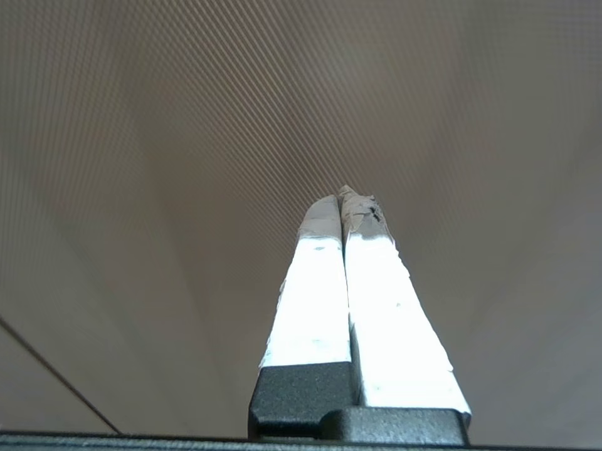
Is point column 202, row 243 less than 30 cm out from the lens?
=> Yep
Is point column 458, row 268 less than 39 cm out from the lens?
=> Yep
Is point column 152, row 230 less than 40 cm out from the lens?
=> Yep
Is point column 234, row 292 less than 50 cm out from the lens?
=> Yep
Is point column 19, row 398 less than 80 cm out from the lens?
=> Yep
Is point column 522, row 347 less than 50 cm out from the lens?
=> Yep
